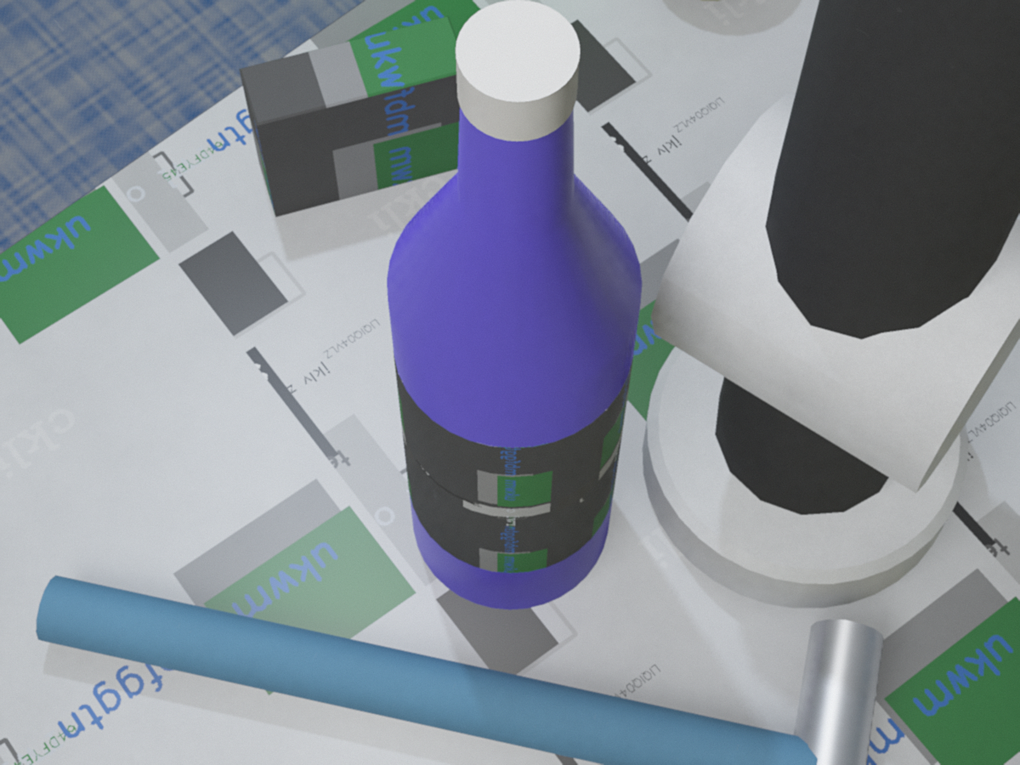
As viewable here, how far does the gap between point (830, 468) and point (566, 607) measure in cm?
12.0

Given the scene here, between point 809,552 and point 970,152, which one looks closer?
point 970,152

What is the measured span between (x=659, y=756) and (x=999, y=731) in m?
0.13

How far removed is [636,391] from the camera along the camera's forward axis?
74.8 centimetres

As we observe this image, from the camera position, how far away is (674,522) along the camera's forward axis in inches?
27.56

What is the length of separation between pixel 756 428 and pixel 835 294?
0.364ft

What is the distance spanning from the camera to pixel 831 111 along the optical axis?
0.49 m

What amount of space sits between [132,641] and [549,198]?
27.7cm

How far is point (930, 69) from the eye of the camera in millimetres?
447

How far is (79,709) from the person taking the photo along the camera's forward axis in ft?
2.26

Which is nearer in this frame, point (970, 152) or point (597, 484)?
point (970, 152)

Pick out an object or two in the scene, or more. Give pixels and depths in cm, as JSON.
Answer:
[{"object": "bottle", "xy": [513, 329], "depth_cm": 52.4}]

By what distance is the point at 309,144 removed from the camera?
743 mm

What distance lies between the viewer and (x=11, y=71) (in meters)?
0.81

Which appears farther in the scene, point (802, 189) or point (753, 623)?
point (753, 623)

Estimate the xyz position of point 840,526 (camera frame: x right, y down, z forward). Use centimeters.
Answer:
(12.1, 5.3, 68.6)

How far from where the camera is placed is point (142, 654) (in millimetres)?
680

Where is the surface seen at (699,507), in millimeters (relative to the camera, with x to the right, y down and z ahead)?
(69, 46, 689)
